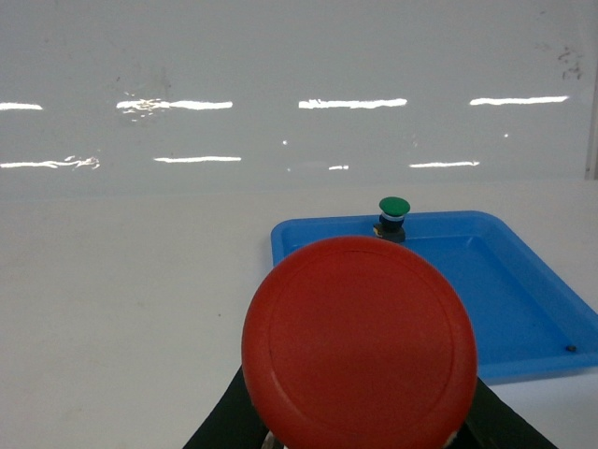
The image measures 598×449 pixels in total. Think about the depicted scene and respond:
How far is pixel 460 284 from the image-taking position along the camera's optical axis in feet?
1.52

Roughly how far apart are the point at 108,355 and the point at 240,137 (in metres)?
0.39

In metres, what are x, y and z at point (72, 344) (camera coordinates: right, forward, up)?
(-0.240, 0.380, -0.112)

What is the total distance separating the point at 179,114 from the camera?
60.6cm

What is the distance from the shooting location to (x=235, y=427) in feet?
0.20

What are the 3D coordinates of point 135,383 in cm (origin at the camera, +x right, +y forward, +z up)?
(-16.0, 34.8, -13.8)

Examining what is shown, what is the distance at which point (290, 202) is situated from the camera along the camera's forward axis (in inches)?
24.39

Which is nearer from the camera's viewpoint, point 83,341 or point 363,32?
point 83,341

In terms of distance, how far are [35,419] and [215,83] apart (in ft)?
1.63

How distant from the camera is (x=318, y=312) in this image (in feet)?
0.20

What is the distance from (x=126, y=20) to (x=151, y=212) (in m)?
0.29

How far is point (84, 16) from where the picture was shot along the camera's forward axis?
0.55m

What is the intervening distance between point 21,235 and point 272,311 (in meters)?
0.60

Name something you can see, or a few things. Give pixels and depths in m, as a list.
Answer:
- red button (360, 345): 0.060 m

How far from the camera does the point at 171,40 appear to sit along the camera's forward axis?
0.57m

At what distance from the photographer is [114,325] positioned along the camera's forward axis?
1.315ft

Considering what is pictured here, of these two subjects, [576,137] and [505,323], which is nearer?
[505,323]

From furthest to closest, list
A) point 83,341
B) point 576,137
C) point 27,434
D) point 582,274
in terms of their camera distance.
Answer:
1. point 576,137
2. point 582,274
3. point 83,341
4. point 27,434
